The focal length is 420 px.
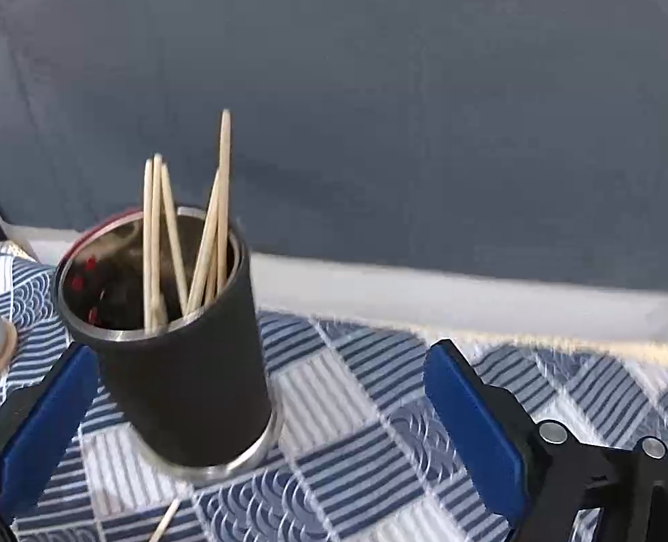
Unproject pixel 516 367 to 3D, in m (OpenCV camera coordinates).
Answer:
(0.160, 0.084, 0.330)

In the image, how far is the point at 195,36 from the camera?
0.911 feet

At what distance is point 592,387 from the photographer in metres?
0.31

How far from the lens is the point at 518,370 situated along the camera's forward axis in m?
0.33

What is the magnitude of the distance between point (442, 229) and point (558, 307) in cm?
16.4

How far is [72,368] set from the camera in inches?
3.47

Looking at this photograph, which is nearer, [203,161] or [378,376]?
[378,376]

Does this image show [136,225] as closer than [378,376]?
Yes

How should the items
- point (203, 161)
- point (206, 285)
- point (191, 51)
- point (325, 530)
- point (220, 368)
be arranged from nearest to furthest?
point (220, 368), point (206, 285), point (325, 530), point (191, 51), point (203, 161)

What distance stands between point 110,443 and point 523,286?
0.40 metres

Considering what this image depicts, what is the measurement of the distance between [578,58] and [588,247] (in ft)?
0.59

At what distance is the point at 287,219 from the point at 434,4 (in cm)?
23.4

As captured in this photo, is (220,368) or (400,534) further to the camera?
(400,534)

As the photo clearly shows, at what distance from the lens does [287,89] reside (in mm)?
300

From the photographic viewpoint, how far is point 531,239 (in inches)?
14.07

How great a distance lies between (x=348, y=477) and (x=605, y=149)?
319 mm

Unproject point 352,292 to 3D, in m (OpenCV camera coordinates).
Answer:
(0.020, 0.023, 0.437)

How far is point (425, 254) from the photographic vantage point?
15.40 inches

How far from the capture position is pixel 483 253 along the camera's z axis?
379 mm

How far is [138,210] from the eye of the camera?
22.8cm

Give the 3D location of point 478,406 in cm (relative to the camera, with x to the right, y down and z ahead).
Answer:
(3.4, 3.1, 8.8)

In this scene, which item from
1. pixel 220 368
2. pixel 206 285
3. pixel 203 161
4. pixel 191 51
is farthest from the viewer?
pixel 203 161

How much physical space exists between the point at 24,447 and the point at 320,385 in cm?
27.6
